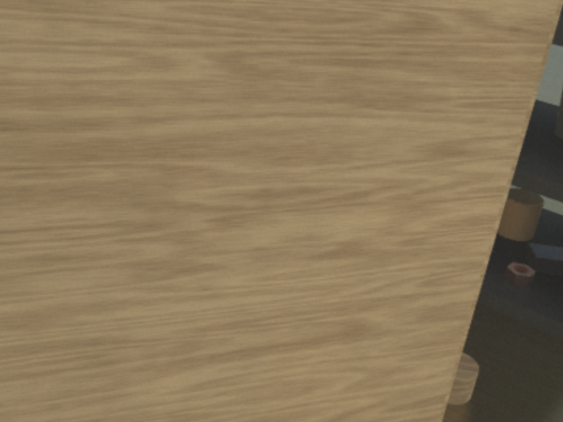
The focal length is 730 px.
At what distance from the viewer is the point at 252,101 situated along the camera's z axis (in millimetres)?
303

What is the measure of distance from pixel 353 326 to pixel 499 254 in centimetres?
46.9

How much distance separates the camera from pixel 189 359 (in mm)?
353

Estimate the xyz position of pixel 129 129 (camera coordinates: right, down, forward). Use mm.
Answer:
(-60, -32, 289)

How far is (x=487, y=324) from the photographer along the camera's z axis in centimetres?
70.5

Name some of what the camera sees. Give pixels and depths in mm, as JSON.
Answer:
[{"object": "nut", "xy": [519, 274], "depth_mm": 742}, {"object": "block", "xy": [557, 261], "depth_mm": 769}, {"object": "cylinder", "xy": [520, 215], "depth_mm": 828}]

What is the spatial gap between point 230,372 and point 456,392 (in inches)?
11.15

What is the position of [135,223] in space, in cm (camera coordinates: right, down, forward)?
(-6.2, 0.5, 30.9)

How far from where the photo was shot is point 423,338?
1.340 ft

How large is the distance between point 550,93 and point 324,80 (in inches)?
52.75

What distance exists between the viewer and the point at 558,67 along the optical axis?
5.738 ft

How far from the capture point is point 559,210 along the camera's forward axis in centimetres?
97.8

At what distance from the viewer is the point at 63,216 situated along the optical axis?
296 mm

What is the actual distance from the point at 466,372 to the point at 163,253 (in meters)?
0.353

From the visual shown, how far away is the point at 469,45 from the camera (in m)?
0.330
